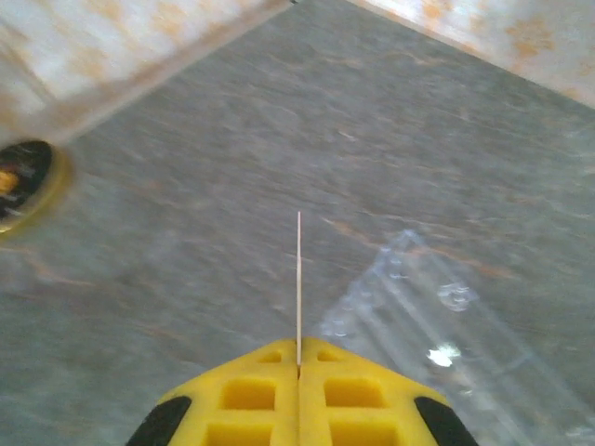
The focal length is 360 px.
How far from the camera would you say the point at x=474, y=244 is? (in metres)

0.341 m

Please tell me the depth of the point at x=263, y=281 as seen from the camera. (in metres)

0.352 m

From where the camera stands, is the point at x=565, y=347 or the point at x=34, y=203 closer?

the point at x=565, y=347

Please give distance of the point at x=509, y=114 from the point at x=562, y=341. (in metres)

0.258 m

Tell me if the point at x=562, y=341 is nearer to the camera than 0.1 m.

no

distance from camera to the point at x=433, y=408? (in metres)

0.060 m

